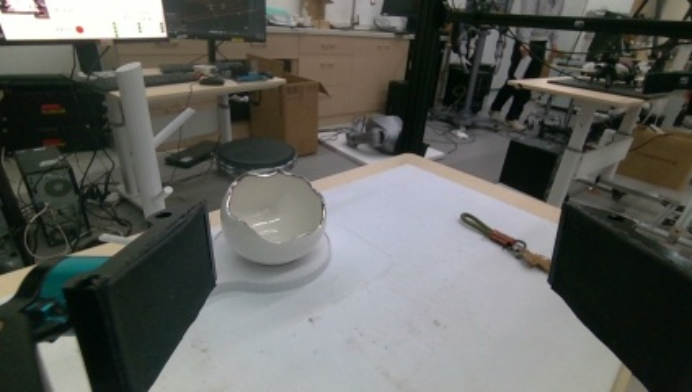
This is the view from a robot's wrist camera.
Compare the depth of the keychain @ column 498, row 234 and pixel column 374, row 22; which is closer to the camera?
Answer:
keychain @ column 498, row 234
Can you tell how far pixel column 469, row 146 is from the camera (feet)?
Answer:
10.5
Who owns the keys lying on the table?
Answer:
I can't tell from the photo.
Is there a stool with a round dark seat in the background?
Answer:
Yes, behind the table.
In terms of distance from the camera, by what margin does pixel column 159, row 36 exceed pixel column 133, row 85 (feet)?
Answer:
4.4
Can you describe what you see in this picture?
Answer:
Between my black gripper fingers is a white-covered table holding a white bowl with a jagged silver rim and a keychain with a green strap, with a cluttered lab of desks, monitors and equipment behind it.
